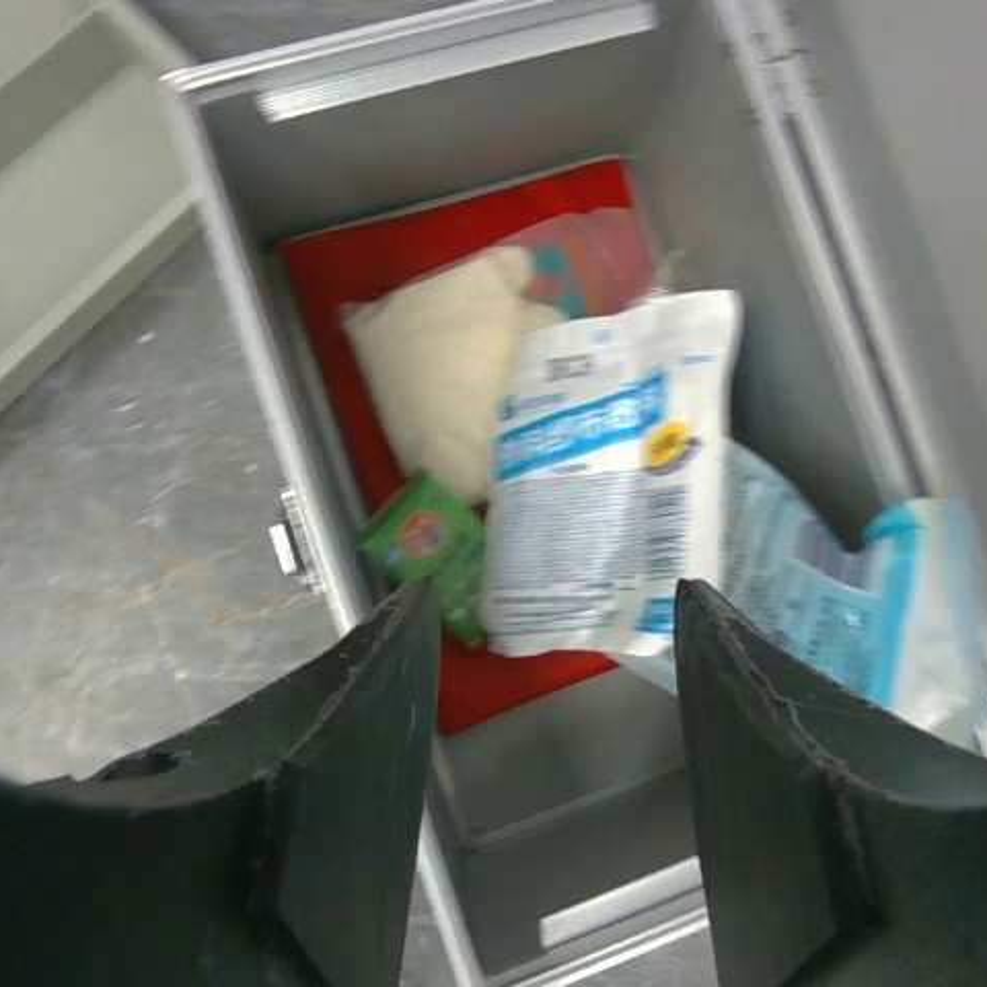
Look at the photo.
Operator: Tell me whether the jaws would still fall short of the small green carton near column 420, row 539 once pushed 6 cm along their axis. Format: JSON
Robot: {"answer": true}
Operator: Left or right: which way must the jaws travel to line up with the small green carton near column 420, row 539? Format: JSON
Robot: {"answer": "left"}
